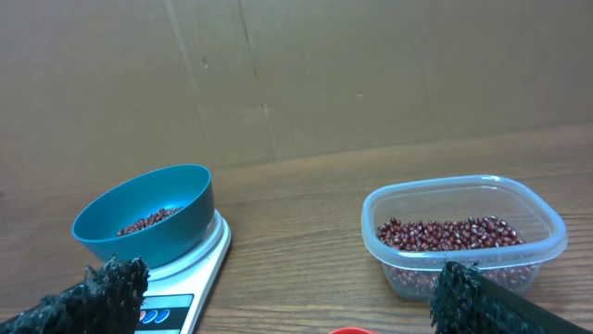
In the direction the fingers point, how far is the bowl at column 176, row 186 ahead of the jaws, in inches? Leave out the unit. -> 12.7
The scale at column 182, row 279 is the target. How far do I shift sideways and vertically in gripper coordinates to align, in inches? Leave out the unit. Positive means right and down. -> (-5.1, 7.5)
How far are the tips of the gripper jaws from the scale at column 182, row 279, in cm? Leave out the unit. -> 29.6
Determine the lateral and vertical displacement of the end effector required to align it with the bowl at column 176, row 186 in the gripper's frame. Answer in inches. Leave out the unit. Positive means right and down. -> (-7.0, 5.6)
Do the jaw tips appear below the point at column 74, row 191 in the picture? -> yes
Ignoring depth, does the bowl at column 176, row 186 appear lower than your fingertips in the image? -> no
